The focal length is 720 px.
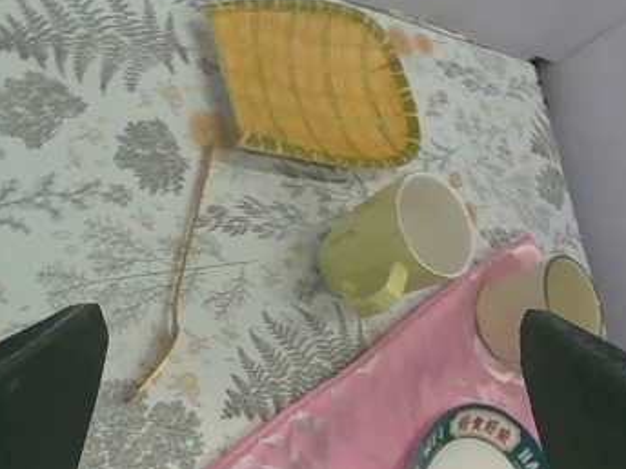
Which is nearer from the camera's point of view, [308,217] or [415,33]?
[308,217]

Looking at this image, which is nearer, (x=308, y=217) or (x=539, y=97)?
(x=308, y=217)

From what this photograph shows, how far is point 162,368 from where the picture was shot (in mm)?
482

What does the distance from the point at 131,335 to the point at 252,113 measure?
0.203 metres

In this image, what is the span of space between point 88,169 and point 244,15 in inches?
7.82

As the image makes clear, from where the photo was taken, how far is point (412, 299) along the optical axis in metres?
0.648

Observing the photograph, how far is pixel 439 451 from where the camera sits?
592 millimetres

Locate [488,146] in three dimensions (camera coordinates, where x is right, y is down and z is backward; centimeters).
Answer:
(19.9, -10.0, -80.7)

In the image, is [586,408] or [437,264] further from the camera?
[437,264]

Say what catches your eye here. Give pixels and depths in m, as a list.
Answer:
- gold utensil (182, 259): 0.519 m

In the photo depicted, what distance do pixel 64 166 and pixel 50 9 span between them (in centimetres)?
12.5

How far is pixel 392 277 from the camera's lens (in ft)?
1.644

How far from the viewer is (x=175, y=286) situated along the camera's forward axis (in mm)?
509

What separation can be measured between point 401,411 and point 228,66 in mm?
312

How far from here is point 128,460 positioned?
1.468 feet

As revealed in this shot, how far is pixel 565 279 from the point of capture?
662 millimetres

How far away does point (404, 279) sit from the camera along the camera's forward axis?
1.664 feet

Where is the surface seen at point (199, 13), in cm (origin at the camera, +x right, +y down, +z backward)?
(-9.7, -18.9, -61.0)
